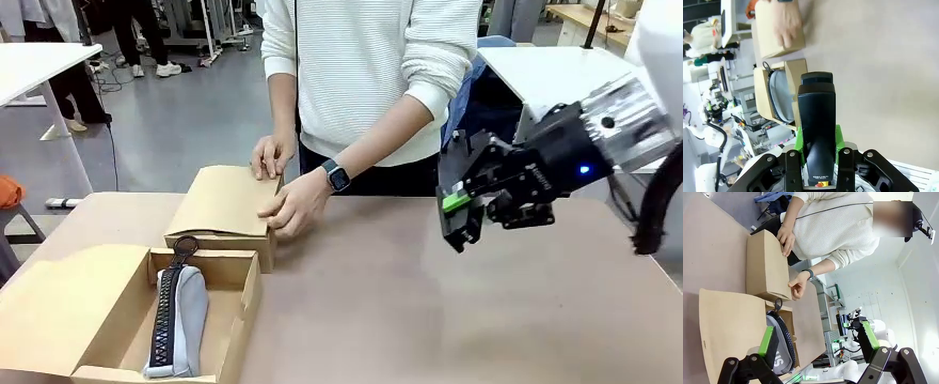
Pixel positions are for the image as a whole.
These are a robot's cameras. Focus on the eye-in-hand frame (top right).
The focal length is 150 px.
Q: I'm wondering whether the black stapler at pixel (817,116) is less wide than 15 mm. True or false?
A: false
